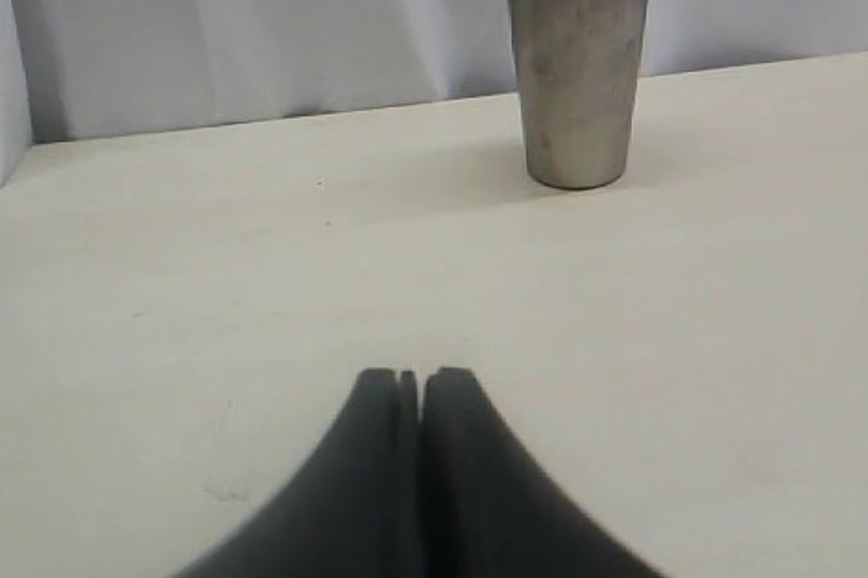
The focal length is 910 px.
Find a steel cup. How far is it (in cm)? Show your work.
Pixel: (580, 48)
Edges: (512, 52), (641, 52)
Size in pixels = 641 − 512 = 129 px
True size ≈ 7.2 cm
Depth = focal length × true size / size in pixels = 910 × 7.2 / 129 = 50.8 cm
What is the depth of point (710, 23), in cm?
67.4
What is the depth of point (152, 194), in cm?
60.2
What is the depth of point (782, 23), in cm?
67.7
